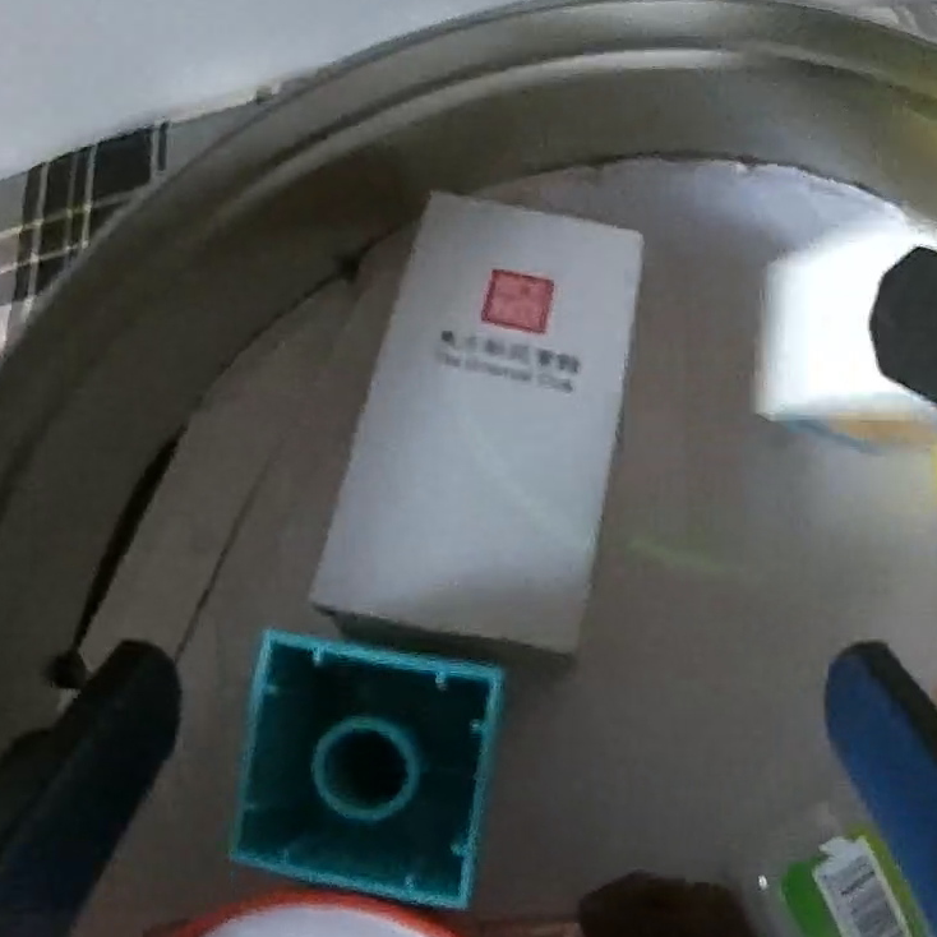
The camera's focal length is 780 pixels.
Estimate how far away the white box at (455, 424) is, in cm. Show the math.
Physical size ~ 3.9 cm
Edge pixels: (364, 407), (611, 454)
Size in pixels = sqrt((611 - 364)**2 + (454 - 407)**2) = 251 px
Depth = focal length * physical size / size in pixels = 780 * 3.9 / 251 = 12.1 cm
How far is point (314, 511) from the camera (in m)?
0.140
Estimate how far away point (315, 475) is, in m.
0.142
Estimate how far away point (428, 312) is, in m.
0.126
